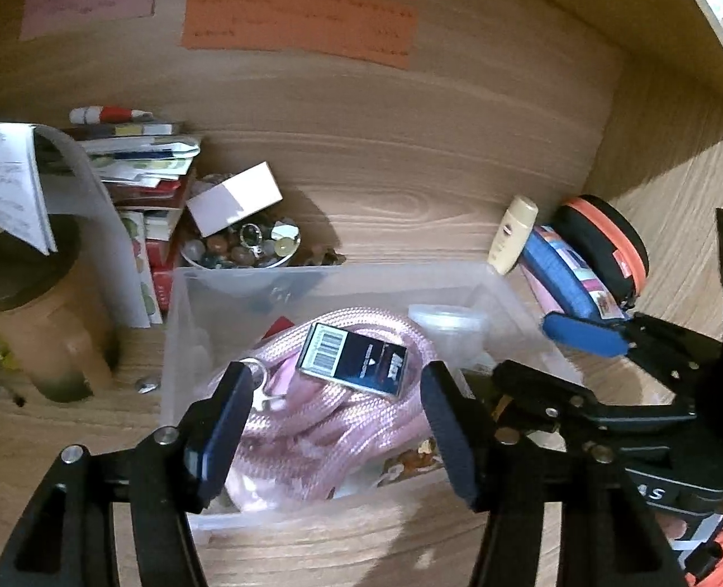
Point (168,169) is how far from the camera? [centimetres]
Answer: The depth is 18.4 centimetres.
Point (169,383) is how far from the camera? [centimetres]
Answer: The depth is 14.2 centimetres.
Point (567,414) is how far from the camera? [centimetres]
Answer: The depth is 12.7 centimetres.
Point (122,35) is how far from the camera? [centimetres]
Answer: The depth is 17.3 centimetres.
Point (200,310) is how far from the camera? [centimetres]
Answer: The depth is 22.5 centimetres.
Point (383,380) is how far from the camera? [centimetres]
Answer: The depth is 15.1 centimetres.
